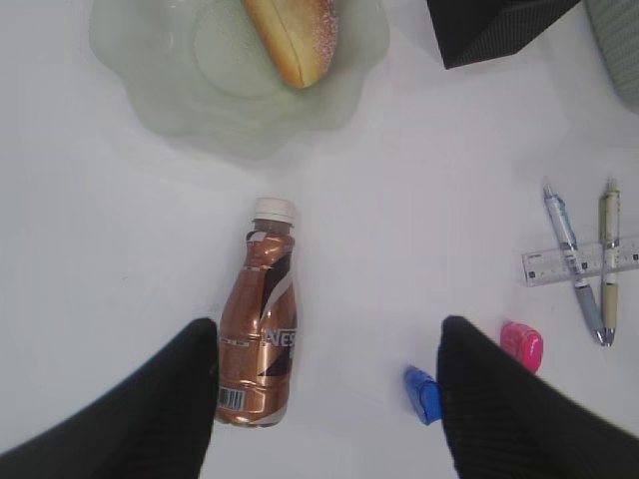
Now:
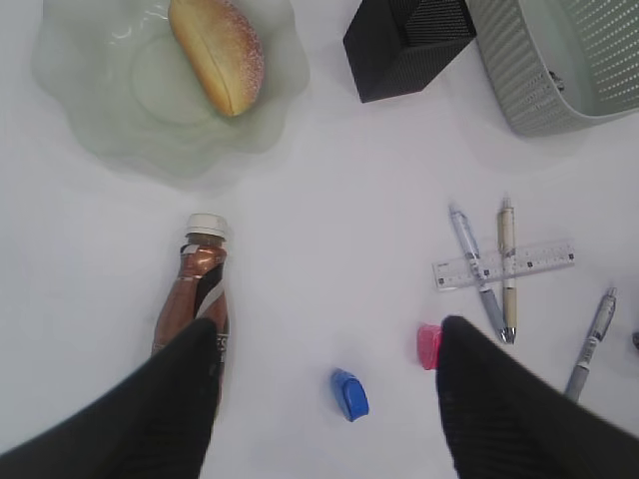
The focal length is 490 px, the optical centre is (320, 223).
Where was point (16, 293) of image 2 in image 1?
[81, 277]
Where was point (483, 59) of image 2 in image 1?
[590, 16]
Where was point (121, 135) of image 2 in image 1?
[184, 109]
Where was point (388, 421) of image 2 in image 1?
hidden
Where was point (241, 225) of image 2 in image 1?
[309, 208]
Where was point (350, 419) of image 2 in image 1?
[426, 423]
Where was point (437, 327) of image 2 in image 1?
[527, 327]
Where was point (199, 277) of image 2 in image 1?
[266, 268]
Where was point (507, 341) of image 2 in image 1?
[604, 343]
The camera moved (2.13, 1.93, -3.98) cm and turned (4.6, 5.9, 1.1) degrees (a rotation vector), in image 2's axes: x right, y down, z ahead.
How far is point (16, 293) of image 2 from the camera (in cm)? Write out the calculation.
Match in image 1: (81, 277)
Lens distortion: small
Corrected for the turn = (81, 277) rotated by (-4.6, -5.9, -1.1) degrees = (13, 327)
Disparity in y = 327 - 293 = 34 px
Pixels from centre = 327 - 223 = 104 px
Depth = (focal length · move down - pixels from centre · move ahead) / disparity = (490 · 1.93 - 104 · (-3.98)) / 34 = (945.7 - (-413.92)) / 34 = 1359.62 / 34 = 40.0 cm
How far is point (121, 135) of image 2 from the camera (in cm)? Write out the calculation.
Match in image 1: (184, 109)
Lens distortion: small
Corrected for the turn = (184, 109) rotated by (-4.6, -5.9, -1.1) degrees = (129, 150)
Disparity in y = 150 - 135 = 15 px
Pixels from centre = 150 - 223 = -73 px
Depth = (focal length · move down - pixels from centre · move ahead) / disparity = (490 · 1.93 - (-73) · (-3.98)) / 15 = (945.7 - 290.54) / 15 = 655.16 / 15 = 43.7 cm
